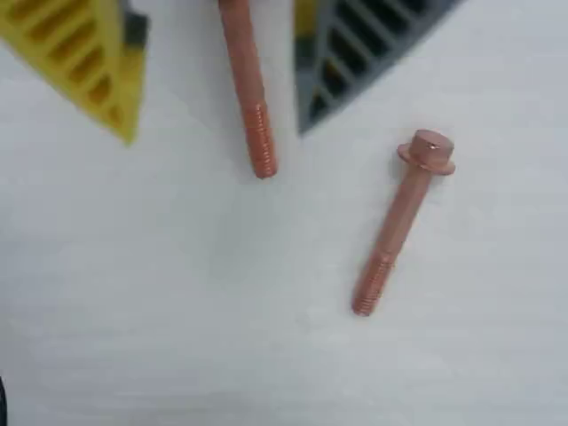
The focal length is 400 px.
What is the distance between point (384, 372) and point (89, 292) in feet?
0.565

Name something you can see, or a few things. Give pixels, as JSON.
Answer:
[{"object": "copper bolt", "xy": [249, 98]}]

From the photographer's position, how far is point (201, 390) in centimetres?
23.2

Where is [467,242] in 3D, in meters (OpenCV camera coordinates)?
(0.105, 0.019, 0.220)

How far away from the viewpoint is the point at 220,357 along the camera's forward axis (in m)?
0.232

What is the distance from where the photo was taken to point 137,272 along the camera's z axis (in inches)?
9.06

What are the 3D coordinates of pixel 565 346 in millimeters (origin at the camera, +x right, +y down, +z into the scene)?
(157, 75, 217)

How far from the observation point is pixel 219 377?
23.2cm

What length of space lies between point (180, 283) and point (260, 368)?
0.219 ft

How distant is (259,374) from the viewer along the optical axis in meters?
0.232

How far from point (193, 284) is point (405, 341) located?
12.2 cm

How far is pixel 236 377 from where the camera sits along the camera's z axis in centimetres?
23.2

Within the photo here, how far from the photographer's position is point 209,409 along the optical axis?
232 mm

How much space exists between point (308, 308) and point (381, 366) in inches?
2.01

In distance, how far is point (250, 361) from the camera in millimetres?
232
